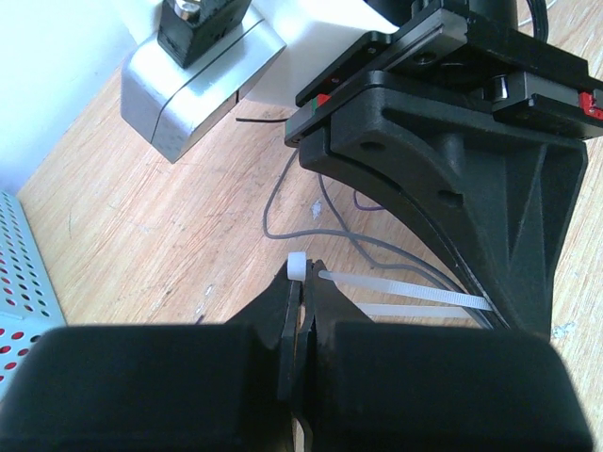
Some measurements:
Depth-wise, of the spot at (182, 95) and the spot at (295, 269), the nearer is the spot at (182, 95).
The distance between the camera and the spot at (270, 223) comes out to 295 mm.
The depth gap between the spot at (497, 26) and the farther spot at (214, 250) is 209 mm.
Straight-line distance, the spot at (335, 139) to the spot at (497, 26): 53 mm.
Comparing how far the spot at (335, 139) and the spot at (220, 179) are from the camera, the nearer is the spot at (335, 139).
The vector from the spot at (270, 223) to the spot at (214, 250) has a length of 54 mm.
